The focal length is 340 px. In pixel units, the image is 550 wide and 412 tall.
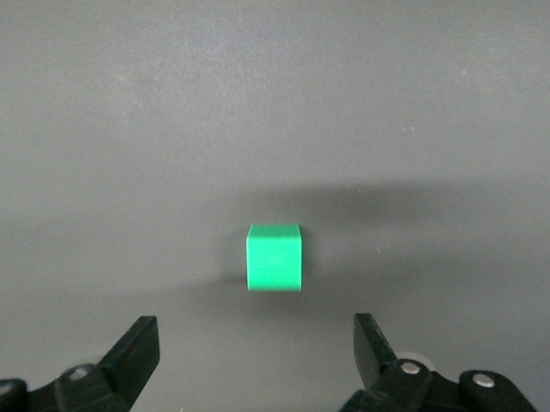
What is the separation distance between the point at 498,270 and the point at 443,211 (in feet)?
0.208

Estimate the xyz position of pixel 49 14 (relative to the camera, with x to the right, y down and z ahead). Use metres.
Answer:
(-0.145, -0.123, 0.221)

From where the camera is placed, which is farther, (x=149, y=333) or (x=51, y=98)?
(x=51, y=98)

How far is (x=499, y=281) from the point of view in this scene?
0.249m

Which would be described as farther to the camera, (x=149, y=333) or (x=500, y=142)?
(x=500, y=142)

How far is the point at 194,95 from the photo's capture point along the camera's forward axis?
229 millimetres

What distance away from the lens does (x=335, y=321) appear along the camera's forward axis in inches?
10.09

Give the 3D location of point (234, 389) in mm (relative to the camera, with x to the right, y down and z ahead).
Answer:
(-32, 146, 268)

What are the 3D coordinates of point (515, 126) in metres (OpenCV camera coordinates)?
(0.164, -0.055, 0.229)

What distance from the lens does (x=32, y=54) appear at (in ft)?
0.739

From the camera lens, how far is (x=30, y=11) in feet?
0.724

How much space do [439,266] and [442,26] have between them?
16.4 centimetres

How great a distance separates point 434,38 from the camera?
0.722ft

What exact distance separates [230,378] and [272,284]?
107 mm

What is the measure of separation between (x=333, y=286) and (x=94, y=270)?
6.99 inches

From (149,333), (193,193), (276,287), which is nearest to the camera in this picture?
(149,333)

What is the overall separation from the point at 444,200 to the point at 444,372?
0.138 metres

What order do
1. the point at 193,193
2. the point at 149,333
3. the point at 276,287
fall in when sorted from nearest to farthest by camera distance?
1. the point at 149,333
2. the point at 276,287
3. the point at 193,193

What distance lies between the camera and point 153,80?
227 millimetres

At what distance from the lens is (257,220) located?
0.799ft

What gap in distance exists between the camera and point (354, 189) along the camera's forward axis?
23.8cm

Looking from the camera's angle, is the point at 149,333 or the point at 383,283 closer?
the point at 149,333

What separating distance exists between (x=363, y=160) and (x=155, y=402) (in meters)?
0.249
